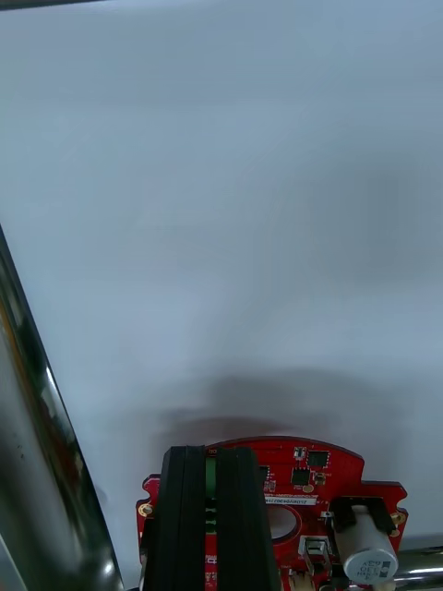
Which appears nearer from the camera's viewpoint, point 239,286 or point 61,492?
point 239,286

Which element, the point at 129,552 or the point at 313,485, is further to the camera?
the point at 129,552

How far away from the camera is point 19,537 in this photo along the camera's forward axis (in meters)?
0.125

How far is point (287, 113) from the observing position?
0.305ft

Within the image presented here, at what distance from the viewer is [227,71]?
89 mm

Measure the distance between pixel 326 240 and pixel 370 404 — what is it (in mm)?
65

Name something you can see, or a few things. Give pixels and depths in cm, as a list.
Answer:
- round red circuit board [318,465]: 12.5 cm

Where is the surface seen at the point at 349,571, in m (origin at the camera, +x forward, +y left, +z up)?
(0.116, -0.044, -0.092)

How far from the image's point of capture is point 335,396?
0.126m

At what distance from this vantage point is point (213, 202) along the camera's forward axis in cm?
10.0

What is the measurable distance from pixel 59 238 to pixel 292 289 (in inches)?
2.74

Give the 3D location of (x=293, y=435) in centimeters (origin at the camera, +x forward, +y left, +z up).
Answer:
(13.2, -2.9, -5.4)

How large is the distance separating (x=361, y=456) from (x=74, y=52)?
0.154 m

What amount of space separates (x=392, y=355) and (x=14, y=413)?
0.125 m

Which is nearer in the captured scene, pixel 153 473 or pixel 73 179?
pixel 73 179

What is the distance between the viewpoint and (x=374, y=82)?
91mm

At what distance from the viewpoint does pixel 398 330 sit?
0.117 m

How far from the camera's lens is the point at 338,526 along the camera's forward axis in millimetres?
126
